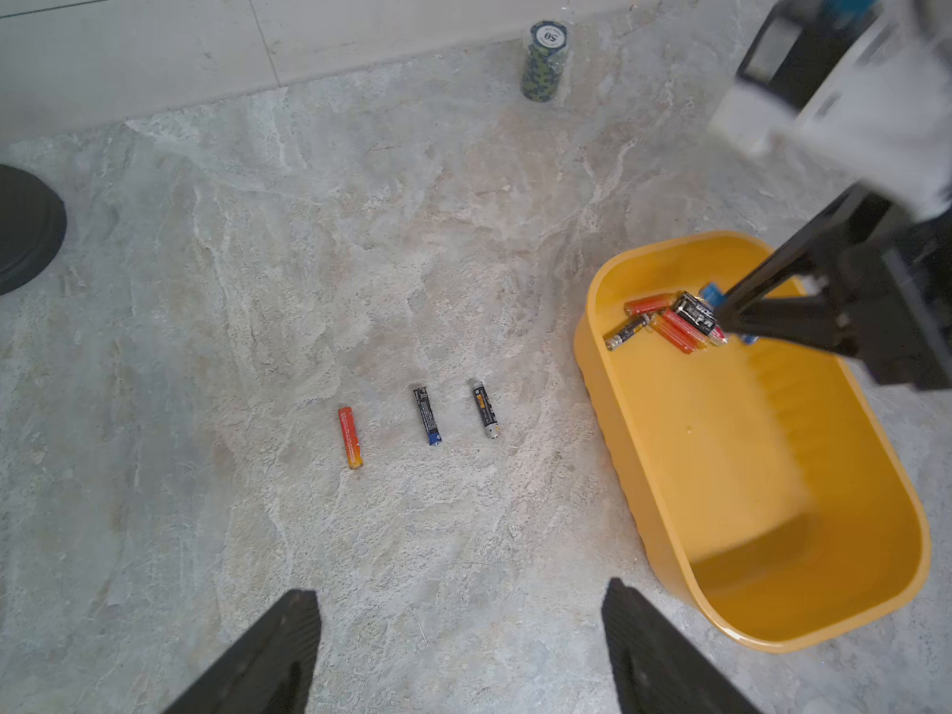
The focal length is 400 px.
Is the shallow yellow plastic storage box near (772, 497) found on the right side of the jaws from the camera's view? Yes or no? yes
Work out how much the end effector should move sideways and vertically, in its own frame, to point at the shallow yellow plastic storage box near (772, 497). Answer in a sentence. The gripper should go 23.2 cm to the right and 13.0 cm down.
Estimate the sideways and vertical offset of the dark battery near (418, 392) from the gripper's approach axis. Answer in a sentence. It's 3.6 cm to the left and 6.2 cm down in the gripper's frame.
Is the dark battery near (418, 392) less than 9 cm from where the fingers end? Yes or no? no
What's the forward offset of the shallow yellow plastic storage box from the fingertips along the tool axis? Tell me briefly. About 16.7 cm along the axis.
